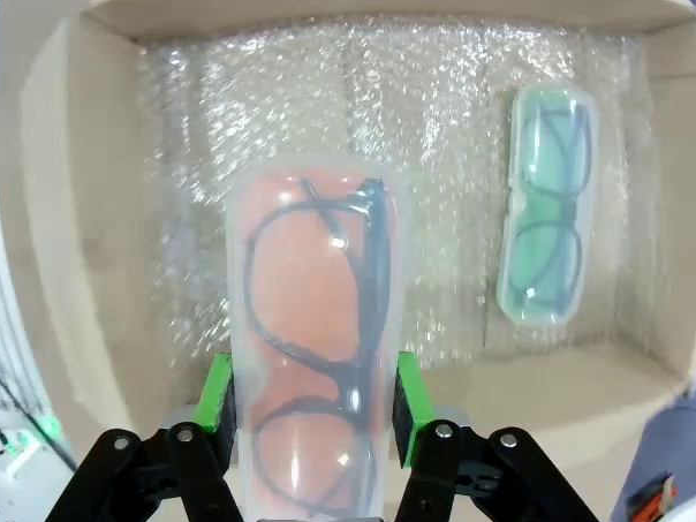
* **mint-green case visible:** yes
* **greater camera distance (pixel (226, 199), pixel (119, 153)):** pixel (226, 199)
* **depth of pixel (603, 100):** 9.8 inches
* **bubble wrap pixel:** (439, 130)
